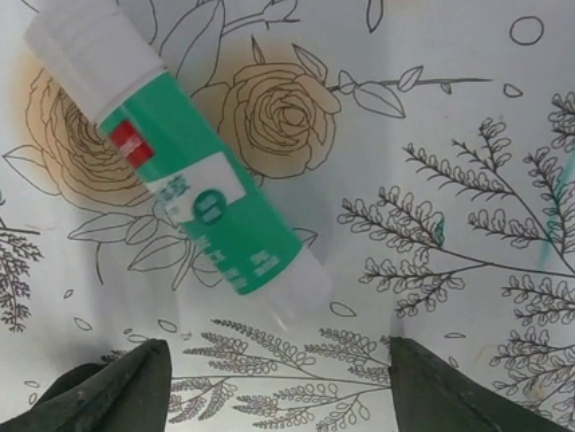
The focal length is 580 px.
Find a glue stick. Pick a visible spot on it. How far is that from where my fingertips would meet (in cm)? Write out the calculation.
Where the fingertips would meet: at (278, 349), depth ≈ 14.9 cm
Glue stick: at (99, 59), depth ≈ 11.5 cm
Ahead = object depth - fingertip depth = 11.5 - 14.9 = -3.4 cm
Right of the fingertips ≈ -3.5 cm
Down from the fingertips ≈ -6.2 cm
Distance = sqrt(ahead^2 + right^2 + down^2) = sqrt((-3.4)^2 + (-3.5)^2 + (-6.2)^2) = 7.9 cm
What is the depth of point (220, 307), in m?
0.153
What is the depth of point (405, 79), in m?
0.123
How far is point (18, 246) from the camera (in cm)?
15.3
